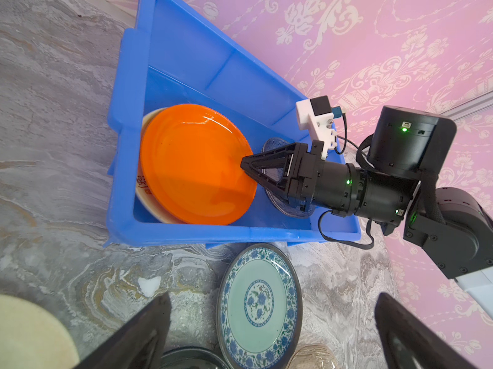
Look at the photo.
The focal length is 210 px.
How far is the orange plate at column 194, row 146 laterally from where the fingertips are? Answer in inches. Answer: 4.0 to the left
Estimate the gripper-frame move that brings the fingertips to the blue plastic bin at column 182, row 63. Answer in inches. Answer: 4.8 to the left, then 3.8 up, then 10.3 forward
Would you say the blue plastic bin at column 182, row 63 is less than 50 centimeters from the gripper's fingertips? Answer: Yes
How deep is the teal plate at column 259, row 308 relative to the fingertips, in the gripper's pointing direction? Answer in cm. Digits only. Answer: 12.6
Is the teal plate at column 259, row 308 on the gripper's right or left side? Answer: left
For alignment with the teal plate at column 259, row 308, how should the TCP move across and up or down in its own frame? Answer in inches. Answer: 0.7 to the left, then 7.4 down
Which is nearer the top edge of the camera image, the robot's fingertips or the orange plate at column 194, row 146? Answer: The orange plate at column 194, row 146
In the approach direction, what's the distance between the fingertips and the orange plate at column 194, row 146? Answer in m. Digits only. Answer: 0.202
